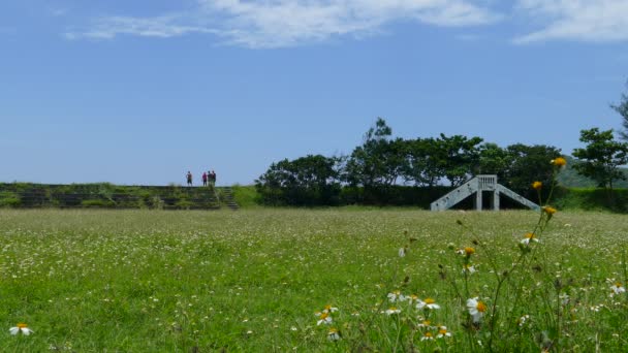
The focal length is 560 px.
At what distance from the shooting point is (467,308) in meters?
3.25

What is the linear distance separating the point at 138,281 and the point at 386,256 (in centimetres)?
581

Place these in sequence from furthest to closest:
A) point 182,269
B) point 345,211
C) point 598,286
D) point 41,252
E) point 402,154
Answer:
point 402,154 > point 345,211 > point 41,252 > point 182,269 > point 598,286

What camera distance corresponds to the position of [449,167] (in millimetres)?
46375

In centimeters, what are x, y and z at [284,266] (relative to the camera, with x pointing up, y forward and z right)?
(-185, 1141, -60)

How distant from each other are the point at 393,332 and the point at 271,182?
41.6 metres

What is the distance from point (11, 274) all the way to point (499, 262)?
381 inches

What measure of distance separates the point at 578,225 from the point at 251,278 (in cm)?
1741

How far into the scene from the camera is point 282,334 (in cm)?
623

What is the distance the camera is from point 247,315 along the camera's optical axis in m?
7.61

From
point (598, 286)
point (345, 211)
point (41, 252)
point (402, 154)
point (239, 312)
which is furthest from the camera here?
point (402, 154)

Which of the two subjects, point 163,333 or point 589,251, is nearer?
point 163,333

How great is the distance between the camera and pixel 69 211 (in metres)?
34.7

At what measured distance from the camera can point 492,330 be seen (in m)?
3.12

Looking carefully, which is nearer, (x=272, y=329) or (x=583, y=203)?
(x=272, y=329)

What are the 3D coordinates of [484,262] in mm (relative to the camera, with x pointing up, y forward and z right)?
(-1842, 11898, 3651)

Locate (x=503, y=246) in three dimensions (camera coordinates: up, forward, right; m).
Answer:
(-1.84, 14.70, 5.00)

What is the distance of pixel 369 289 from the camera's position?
9.18 meters

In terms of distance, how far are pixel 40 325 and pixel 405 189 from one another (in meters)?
41.4

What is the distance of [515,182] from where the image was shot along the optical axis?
150 ft

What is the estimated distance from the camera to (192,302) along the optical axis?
8195mm

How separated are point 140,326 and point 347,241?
9713 mm

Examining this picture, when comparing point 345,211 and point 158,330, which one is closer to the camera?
point 158,330
